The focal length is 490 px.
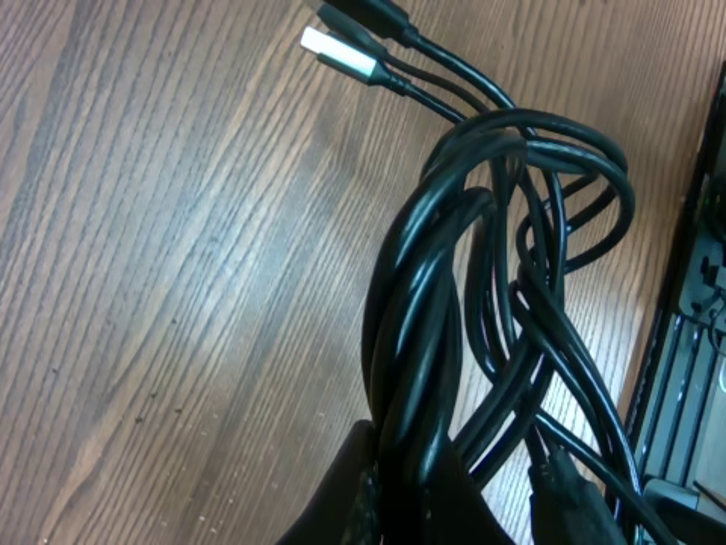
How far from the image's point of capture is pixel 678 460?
1.210 ft

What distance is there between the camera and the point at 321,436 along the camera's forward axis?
34.4 centimetres

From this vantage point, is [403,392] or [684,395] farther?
[684,395]

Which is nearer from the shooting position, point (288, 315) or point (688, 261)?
point (288, 315)

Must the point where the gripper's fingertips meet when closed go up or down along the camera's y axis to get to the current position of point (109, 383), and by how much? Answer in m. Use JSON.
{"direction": "down", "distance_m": 0.037}

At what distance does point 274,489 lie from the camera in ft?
1.10

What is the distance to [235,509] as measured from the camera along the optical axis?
1.086 feet

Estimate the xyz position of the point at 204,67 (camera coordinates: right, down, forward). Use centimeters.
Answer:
(-10.9, -14.2, 35.1)

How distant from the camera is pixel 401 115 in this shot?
0.37 m

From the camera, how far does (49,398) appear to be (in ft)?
1.05

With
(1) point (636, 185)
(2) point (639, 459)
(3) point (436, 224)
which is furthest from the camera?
(1) point (636, 185)

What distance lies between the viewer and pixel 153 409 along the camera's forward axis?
1.077 feet

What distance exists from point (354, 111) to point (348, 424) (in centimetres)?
22.7

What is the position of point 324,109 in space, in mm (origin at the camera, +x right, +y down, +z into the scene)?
(-27, -119, 362)

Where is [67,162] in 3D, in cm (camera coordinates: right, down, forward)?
(-18.9, -7.0, 33.2)

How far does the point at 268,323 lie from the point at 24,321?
0.478 ft

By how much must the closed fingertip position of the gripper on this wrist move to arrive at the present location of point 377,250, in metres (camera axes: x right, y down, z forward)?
(0.003, -0.050, 0.265)

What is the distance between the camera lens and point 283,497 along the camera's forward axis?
0.34 metres

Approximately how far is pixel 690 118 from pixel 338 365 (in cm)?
37.9

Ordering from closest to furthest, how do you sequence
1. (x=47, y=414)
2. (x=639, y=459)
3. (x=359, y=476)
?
(x=359, y=476) → (x=47, y=414) → (x=639, y=459)

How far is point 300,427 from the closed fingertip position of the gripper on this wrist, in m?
0.26

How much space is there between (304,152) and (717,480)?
1.71 metres

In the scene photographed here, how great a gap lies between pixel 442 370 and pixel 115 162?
1.044 ft

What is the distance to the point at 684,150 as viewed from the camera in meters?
0.41

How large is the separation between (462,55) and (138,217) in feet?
0.88

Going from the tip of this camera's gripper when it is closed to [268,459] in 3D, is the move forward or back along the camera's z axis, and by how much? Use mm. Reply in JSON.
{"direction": "forward", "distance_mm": 242}

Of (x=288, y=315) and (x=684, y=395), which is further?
(x=684, y=395)
